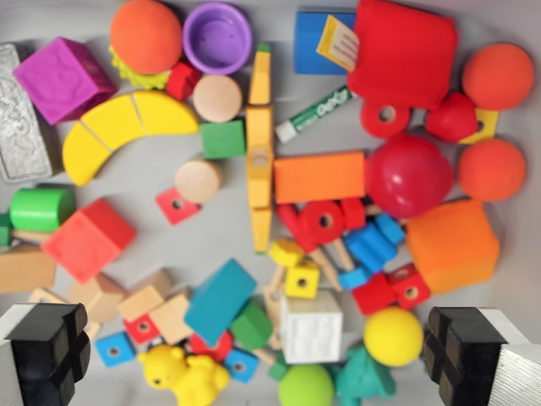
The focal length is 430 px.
object length the blue block at (216, 302): 3.3 in
breadth of the blue block at (216, 302): 2.0 in
the blue block at (216, 302) camera depth: 17.7 in
